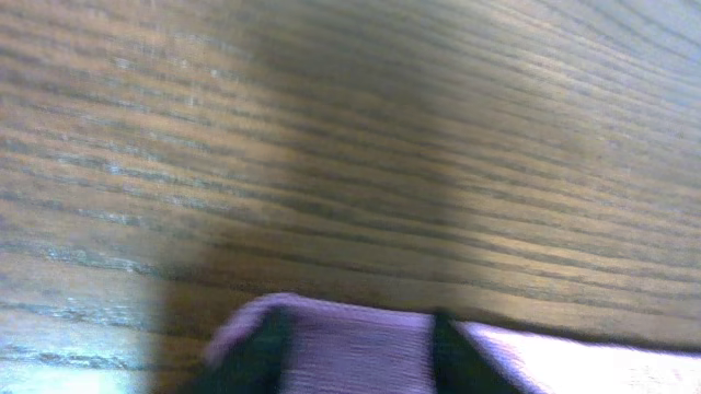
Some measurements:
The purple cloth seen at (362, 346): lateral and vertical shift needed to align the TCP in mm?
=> Right 4 millimeters; down 11 millimeters
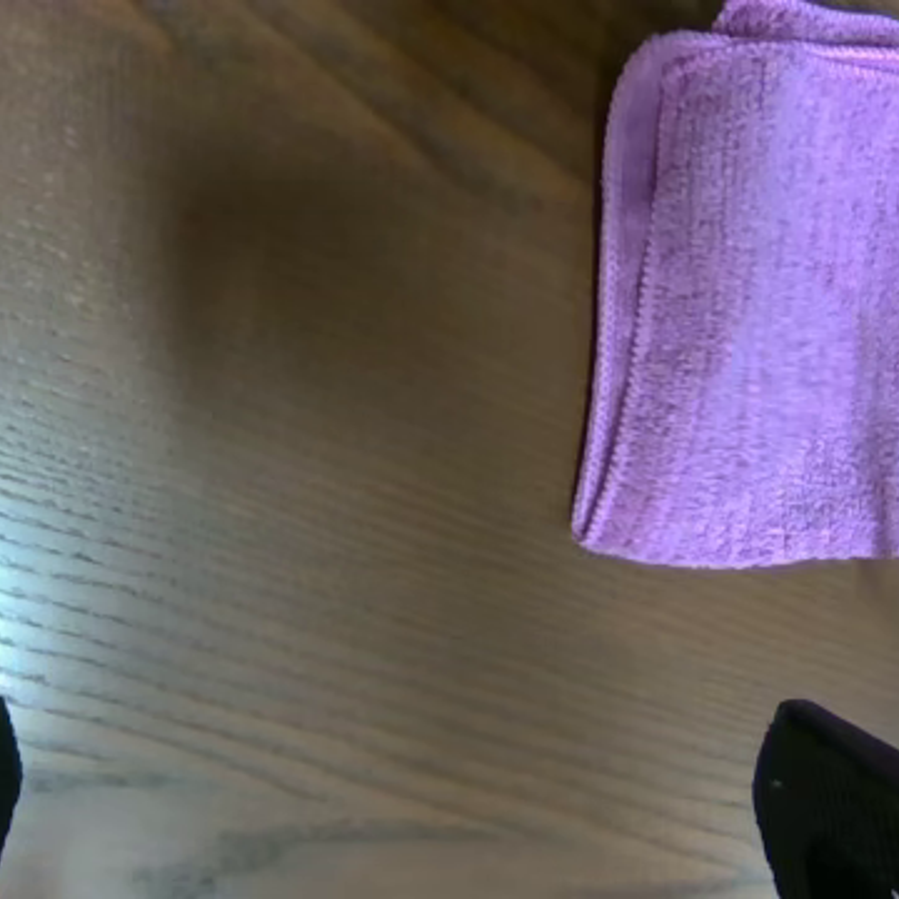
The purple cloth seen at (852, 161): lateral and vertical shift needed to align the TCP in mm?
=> Right 143 millimeters; up 44 millimeters
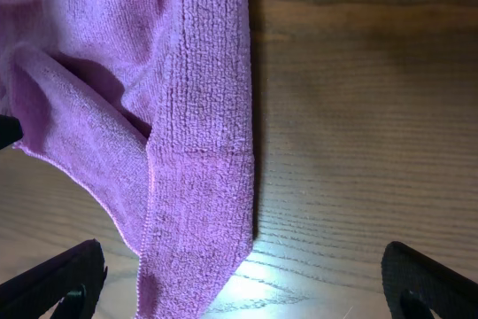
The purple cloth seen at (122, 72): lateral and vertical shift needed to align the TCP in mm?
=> Left 87 millimeters; up 41 millimeters
